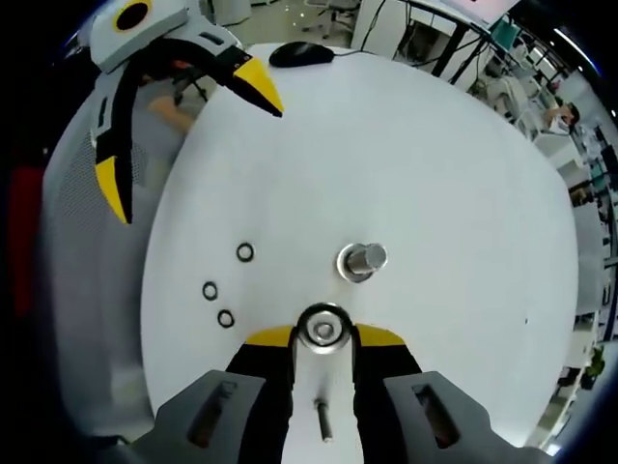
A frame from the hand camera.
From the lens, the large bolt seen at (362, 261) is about 14 cm away.
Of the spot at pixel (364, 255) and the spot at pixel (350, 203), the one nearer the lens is the spot at pixel (364, 255).
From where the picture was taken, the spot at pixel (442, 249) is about 20 cm away.
